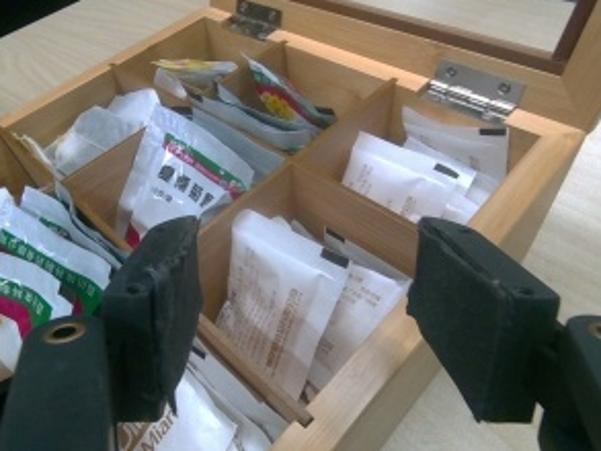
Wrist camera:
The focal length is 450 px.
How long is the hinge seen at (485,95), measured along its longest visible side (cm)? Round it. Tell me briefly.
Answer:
4 centimeters, roughly.
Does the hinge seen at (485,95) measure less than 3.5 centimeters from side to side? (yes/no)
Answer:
yes
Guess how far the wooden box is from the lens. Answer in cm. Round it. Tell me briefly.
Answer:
Depth: 22 centimeters.
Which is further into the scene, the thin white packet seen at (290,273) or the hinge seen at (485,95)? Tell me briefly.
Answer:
The hinge, by depth.
